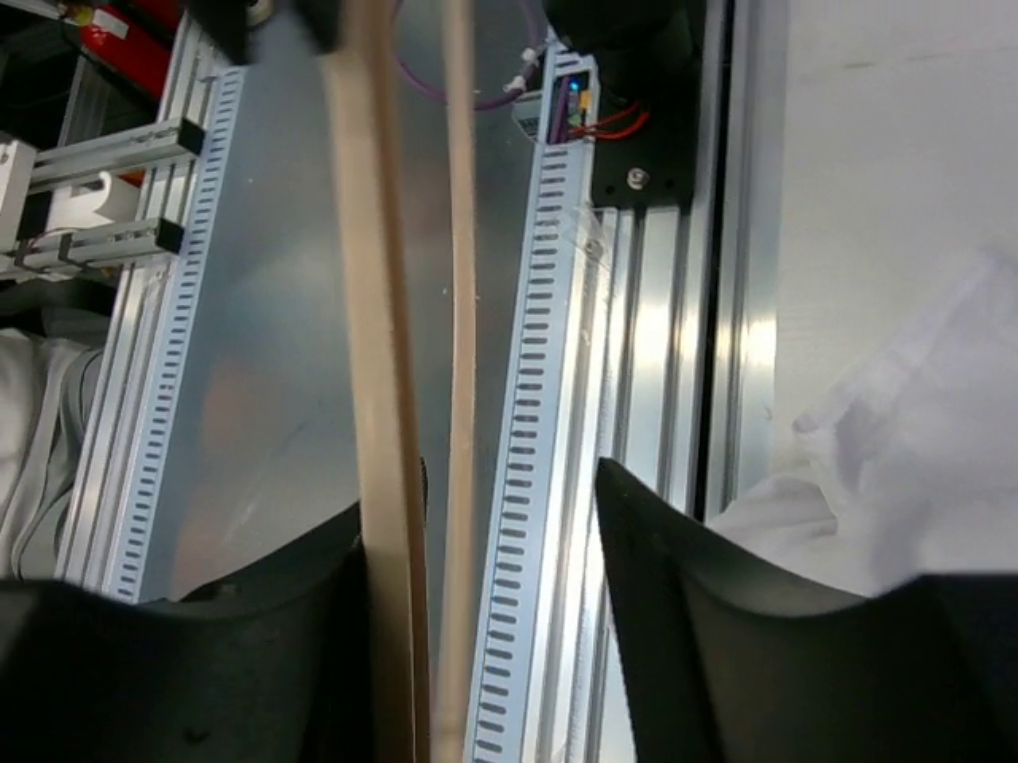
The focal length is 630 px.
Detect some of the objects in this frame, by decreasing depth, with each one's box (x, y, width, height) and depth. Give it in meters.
red fire extinguisher: [72, 6, 98, 94]; 1.735 m
white cloth: [0, 329, 84, 248]; 1.010 m
white plastic part: [46, 172, 94, 58]; 0.667 m
white cloth: [713, 253, 305, 343]; 0.302 m

